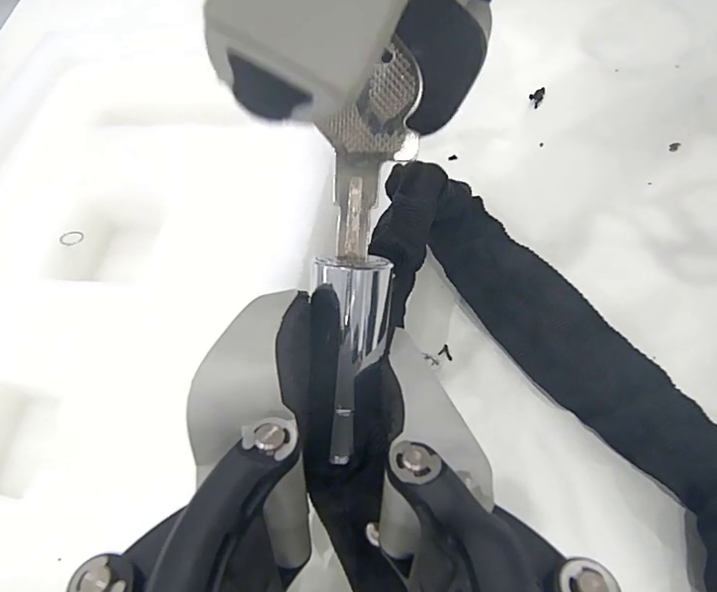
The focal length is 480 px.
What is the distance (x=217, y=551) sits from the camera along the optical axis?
0.217 ft

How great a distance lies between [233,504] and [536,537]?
5.2cm

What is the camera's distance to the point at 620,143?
0.246 meters

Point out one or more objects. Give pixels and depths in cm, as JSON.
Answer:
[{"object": "lock", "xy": [357, 304], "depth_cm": 10.2}, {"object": "key", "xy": [357, 204], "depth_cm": 10.5}]

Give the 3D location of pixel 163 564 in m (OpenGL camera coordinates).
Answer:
(-0.028, -0.039, -0.064)

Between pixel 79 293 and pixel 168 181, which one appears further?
pixel 168 181

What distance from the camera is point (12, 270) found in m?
0.207

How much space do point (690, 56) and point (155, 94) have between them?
0.301m

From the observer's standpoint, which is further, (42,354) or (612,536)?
(42,354)

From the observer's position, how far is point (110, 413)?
0.160 m

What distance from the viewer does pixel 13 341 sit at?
7.27 inches

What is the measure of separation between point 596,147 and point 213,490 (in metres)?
0.250

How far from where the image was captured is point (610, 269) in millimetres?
207

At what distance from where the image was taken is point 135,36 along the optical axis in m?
0.283

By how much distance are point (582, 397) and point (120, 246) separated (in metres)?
0.207

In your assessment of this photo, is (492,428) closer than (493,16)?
Yes

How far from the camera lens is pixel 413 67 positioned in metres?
0.093

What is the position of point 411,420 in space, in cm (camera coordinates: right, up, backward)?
(1.0, -2.4, -9.1)
